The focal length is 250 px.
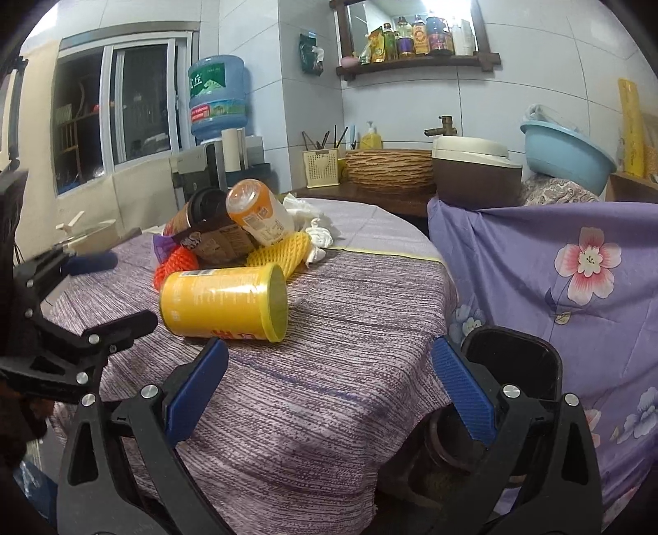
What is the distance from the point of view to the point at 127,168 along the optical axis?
79.7 centimetres

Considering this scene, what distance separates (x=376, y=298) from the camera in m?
0.28

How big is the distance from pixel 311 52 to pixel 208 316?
3.700 feet

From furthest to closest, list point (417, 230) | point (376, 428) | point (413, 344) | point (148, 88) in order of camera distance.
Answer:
point (148, 88) > point (417, 230) > point (413, 344) > point (376, 428)

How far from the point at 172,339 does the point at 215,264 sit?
16.4 cm

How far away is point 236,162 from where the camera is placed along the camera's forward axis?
83.6cm

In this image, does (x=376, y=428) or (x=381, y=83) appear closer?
(x=376, y=428)

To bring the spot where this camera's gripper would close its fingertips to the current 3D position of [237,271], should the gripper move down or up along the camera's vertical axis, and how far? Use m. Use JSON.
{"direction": "up", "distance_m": 0.032}

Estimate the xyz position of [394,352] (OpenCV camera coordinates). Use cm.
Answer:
(5.3, 7.2, 19.7)

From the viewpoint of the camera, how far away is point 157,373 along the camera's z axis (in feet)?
0.58

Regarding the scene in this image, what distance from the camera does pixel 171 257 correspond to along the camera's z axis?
0.29m

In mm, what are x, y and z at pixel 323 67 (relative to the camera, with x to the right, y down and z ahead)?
(-32, -928, 916)

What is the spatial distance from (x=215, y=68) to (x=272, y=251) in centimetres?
94.9

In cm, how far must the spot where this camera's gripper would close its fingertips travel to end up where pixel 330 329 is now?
10.7

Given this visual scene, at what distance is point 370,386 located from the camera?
0.17 metres

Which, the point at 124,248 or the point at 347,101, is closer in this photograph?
the point at 124,248

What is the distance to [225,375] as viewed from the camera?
18.5 centimetres

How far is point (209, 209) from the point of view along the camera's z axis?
1.103ft

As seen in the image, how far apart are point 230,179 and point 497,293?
3.085ft

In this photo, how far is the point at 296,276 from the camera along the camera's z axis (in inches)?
13.03

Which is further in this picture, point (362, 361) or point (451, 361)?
point (362, 361)

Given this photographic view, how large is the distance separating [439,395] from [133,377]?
1.000 feet

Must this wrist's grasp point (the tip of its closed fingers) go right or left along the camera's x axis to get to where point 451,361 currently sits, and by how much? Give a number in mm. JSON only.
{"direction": "right", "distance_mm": 49}

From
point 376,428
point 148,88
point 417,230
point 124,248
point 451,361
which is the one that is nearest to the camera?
point 451,361

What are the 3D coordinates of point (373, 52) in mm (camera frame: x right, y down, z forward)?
(189, -935, 807)

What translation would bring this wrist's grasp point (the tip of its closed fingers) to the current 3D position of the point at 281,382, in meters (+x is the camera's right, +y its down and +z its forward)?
(-0.039, 0.054, 0.052)

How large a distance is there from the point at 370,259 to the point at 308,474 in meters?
0.28
